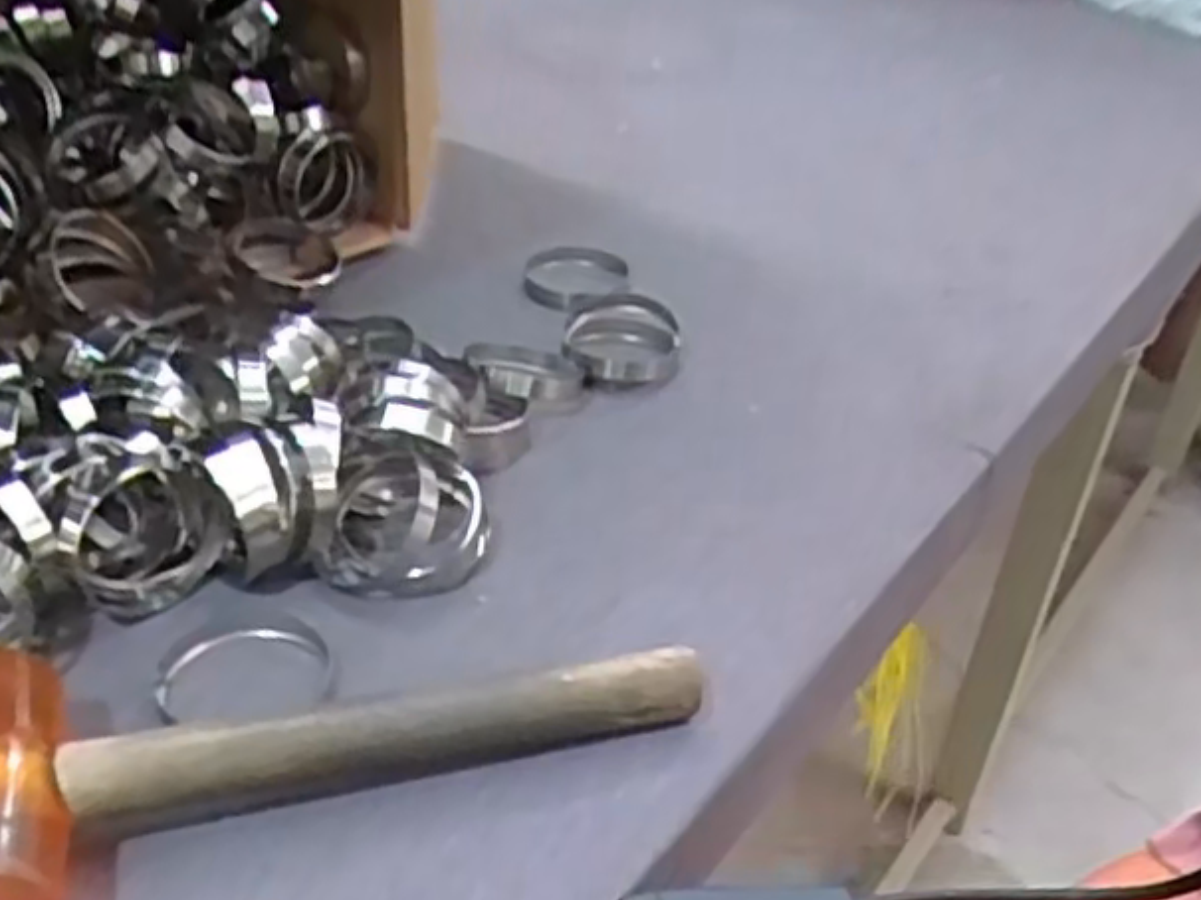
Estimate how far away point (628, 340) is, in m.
0.73
